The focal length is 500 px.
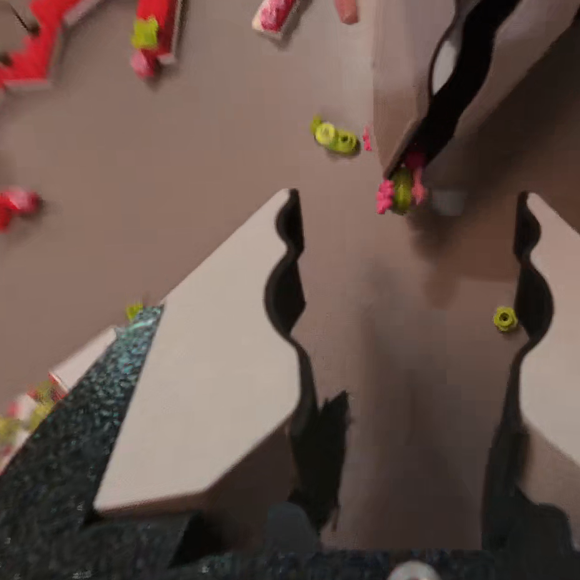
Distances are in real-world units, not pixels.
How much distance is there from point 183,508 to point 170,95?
213 mm

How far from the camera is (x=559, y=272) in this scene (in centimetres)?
9.1

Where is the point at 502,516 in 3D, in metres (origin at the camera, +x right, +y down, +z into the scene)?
(0.062, 0.065, 0.141)

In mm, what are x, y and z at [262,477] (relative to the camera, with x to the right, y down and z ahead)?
(-3, 25, 73)

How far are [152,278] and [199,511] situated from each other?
16.8 cm

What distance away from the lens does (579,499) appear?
61 mm

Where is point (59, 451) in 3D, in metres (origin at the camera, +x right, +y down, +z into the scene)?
(-0.029, 0.021, 0.078)

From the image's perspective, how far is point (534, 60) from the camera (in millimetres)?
124

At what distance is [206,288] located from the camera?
10.2cm

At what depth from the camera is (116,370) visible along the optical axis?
89mm

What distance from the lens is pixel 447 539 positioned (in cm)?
14.8

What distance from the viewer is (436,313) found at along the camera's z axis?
0.161 m

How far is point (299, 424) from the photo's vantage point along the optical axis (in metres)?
0.076

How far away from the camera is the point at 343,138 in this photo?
0.615 feet
